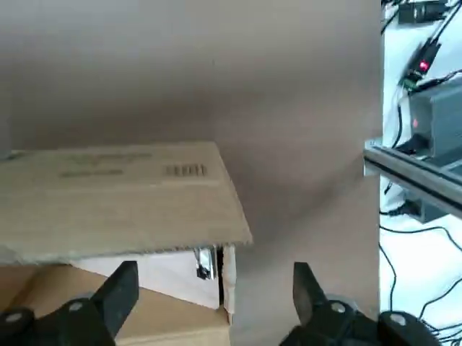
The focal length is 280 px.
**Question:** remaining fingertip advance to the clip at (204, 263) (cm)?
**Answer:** 24.6

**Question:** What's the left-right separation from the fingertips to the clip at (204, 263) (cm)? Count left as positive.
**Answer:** 3.8

